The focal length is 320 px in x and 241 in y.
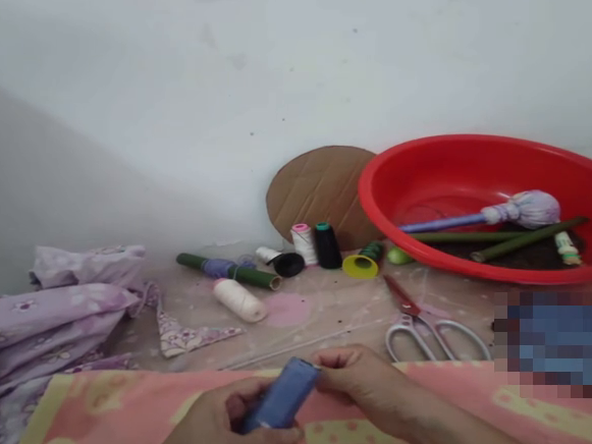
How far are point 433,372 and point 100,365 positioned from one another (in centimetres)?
39.4

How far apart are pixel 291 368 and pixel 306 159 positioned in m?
0.475

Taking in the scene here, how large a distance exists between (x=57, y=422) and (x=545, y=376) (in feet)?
1.744

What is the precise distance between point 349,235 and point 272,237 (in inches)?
6.84

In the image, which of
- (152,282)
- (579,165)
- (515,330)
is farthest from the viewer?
(152,282)

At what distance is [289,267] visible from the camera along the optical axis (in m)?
0.624

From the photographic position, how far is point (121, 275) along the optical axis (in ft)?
1.603

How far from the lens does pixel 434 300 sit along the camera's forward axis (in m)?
0.490

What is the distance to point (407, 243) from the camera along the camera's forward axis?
1.474ft

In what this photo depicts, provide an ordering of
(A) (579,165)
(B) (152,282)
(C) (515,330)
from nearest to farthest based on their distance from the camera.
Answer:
(C) (515,330)
(A) (579,165)
(B) (152,282)

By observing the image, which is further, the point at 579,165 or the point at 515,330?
the point at 579,165

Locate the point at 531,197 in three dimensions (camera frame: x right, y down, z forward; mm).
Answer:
(386, -53, 557)

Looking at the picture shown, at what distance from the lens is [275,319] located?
0.490 metres

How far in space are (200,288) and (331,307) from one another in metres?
0.272

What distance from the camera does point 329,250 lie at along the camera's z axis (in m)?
0.605

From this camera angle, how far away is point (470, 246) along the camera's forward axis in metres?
0.562

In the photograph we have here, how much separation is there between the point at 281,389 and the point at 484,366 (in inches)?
9.32

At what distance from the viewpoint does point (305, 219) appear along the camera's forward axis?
25.33 inches

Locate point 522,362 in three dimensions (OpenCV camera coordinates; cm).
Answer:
(24.6, 20.5, 36.7)

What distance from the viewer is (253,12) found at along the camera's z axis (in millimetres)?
763

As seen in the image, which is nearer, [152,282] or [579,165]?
[579,165]

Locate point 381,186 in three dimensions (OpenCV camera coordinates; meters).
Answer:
(0.147, -0.082, 0.570)
